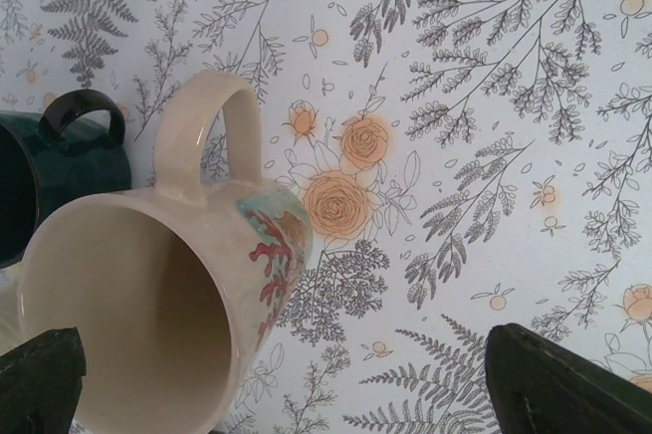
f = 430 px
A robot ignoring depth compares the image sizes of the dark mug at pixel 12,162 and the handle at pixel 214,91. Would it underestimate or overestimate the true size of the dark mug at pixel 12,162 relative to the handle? underestimate
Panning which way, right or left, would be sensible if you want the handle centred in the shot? left
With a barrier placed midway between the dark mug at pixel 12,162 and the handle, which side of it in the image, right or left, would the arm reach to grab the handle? right
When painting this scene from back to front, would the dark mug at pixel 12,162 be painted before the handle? yes
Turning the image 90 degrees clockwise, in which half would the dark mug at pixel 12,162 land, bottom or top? top
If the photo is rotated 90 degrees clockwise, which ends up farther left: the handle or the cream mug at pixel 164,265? the cream mug
